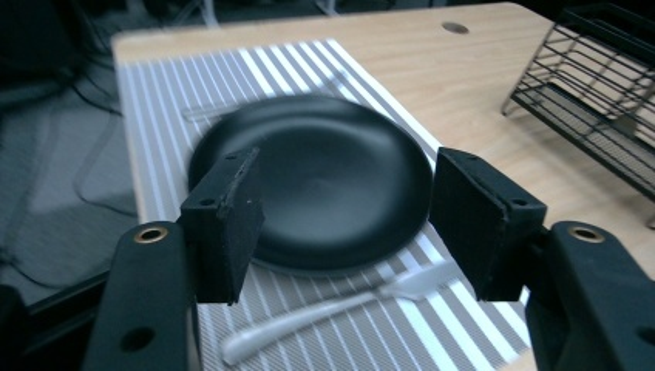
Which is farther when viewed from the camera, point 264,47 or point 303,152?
point 264,47

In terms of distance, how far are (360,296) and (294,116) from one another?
0.198 meters

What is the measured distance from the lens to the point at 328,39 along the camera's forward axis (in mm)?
516

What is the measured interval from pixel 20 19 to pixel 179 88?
51.42 inches

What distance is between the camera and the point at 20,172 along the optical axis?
1.096 metres

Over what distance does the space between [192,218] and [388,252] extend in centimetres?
19.0

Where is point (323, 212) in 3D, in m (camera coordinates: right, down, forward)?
(-0.003, 0.023, 0.285)

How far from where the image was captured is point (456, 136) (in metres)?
0.386

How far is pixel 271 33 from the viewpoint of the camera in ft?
1.676

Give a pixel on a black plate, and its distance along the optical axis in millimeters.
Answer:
(332, 173), 316 millimeters

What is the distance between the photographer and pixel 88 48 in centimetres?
147.9

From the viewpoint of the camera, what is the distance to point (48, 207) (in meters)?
1.020

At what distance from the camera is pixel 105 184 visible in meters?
1.097

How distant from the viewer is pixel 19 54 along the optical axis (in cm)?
125.3

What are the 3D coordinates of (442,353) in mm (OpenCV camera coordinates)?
(78, 113, 225)

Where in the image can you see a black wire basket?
[593, 85]

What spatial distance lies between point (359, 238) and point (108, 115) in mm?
1429

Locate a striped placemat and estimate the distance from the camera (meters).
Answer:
[155, 101], 0.371 meters

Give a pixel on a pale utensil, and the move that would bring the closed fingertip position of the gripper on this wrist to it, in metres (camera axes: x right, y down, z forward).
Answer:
(340, 305), offset (0.004, 0.088, 0.126)

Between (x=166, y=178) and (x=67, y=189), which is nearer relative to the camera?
(x=166, y=178)

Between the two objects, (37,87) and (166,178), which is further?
(37,87)
